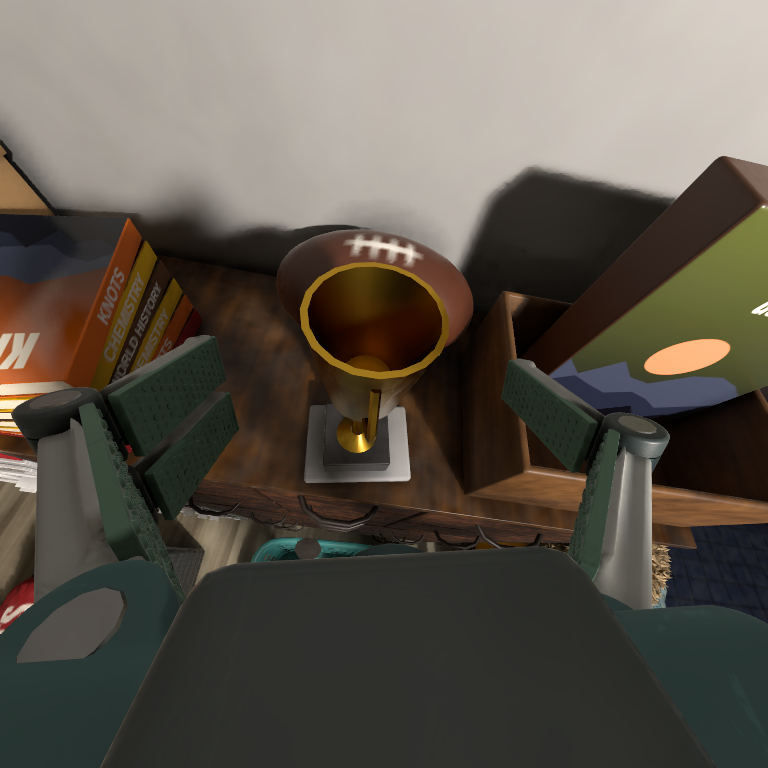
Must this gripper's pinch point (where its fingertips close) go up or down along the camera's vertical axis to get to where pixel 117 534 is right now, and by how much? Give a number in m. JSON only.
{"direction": "down", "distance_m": 0.027}

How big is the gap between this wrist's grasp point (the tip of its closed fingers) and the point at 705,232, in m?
0.250

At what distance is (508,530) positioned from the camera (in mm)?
503

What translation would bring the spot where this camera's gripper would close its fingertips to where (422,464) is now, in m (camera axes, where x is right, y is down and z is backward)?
(0.059, 0.106, -0.208)

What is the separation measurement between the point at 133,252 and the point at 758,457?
72.5 cm

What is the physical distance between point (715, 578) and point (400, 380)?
221.2 cm

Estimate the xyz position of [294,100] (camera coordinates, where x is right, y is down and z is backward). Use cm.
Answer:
(-9.5, -30.0, -31.0)

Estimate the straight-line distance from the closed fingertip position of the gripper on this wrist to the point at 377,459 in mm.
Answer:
178

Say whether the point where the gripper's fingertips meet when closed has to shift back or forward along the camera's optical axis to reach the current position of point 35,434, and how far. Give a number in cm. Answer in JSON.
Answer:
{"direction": "back", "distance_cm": 8.9}

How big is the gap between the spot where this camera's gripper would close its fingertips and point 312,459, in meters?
0.218

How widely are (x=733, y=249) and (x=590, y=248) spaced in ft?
0.811

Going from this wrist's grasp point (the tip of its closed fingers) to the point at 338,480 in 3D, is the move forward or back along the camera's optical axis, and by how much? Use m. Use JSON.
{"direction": "forward", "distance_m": 0.175}

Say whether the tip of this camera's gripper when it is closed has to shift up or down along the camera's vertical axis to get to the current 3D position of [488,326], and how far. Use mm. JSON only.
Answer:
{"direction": "up", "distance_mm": 74}

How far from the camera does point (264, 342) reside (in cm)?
43.9

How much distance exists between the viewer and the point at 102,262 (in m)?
0.290

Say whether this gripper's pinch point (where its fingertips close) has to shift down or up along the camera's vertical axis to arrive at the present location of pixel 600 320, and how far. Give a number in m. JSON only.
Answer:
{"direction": "up", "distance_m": 0.060}

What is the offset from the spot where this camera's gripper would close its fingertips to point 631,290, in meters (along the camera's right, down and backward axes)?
(0.220, -0.079, -0.075)

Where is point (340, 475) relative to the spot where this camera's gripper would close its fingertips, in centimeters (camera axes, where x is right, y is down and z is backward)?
(-4.4, 11.1, -17.6)

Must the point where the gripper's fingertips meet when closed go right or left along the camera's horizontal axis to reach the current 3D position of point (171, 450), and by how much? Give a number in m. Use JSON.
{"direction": "left", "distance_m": 0.082}

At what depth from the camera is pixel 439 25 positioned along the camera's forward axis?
0.837ft
